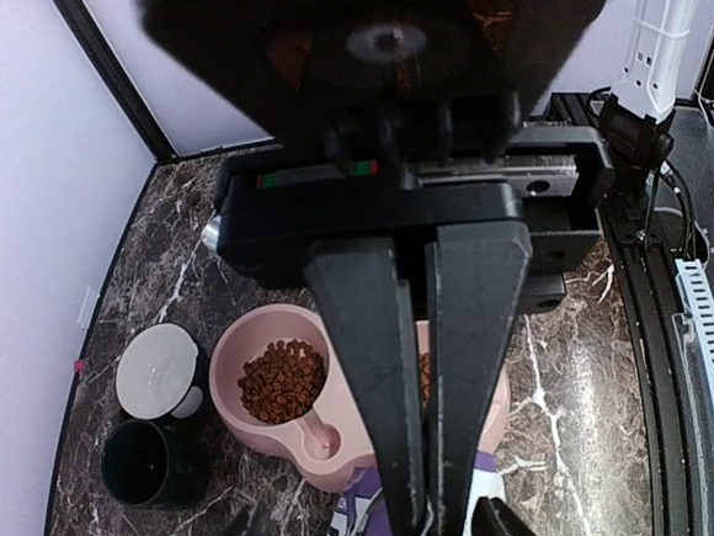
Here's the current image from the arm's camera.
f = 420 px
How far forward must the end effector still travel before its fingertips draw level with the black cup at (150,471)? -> Roughly 219 millimetres.
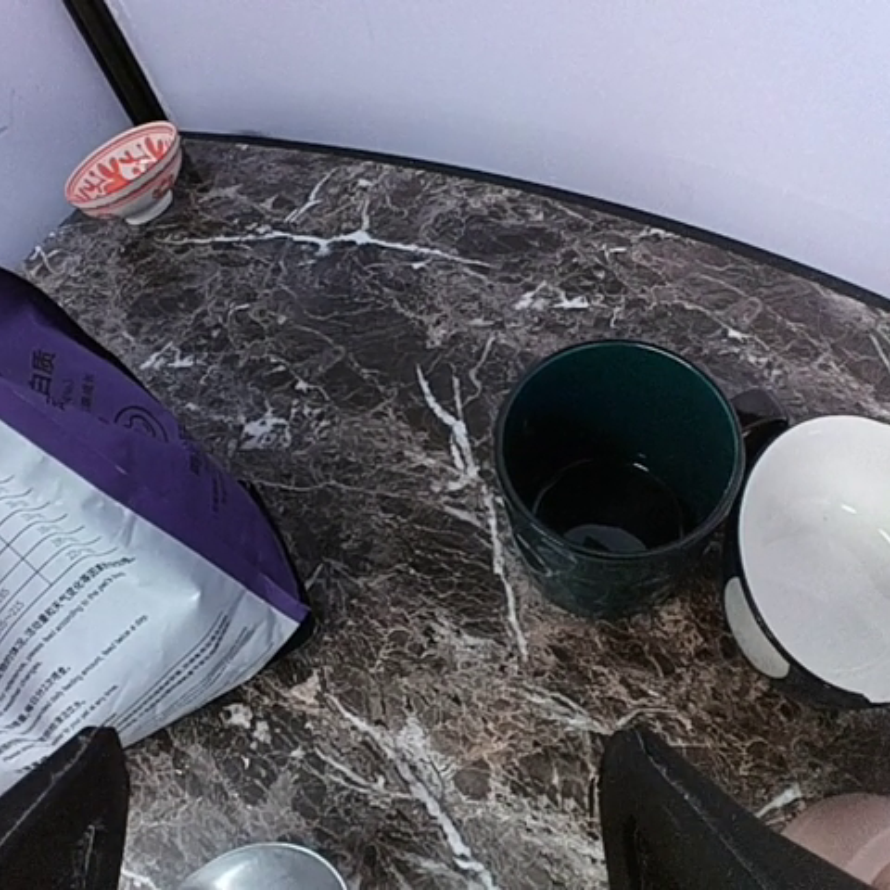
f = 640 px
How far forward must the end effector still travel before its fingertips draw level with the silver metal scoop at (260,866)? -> Roughly 42 millimetres.
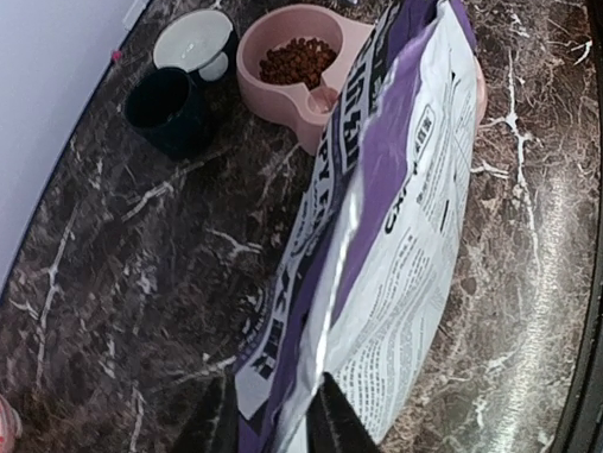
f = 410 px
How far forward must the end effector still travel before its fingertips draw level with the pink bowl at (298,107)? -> Roughly 349 millimetres.
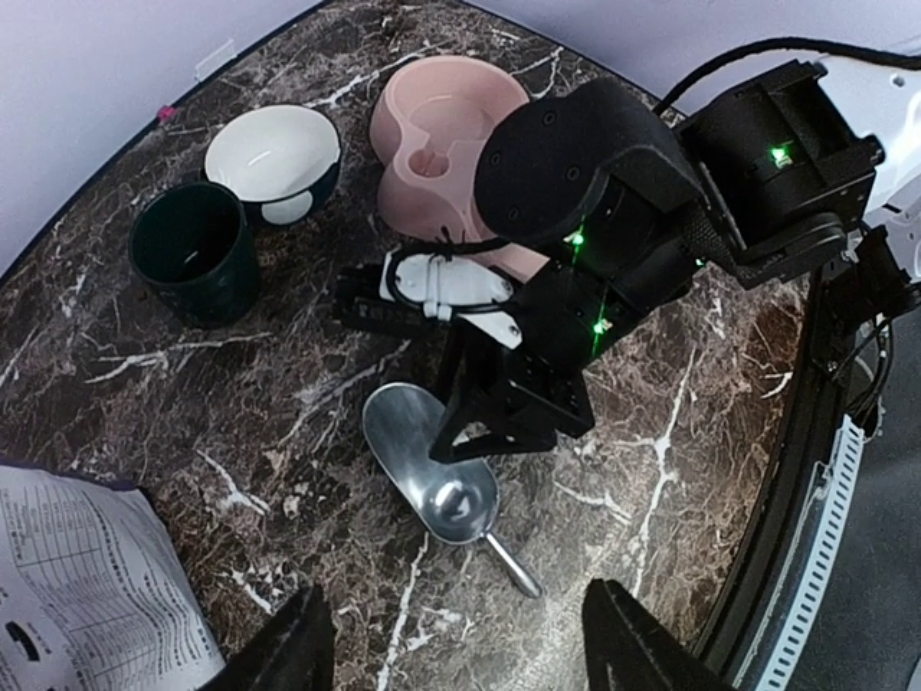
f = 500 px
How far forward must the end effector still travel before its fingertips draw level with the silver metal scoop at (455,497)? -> Roughly 188 millimetres.
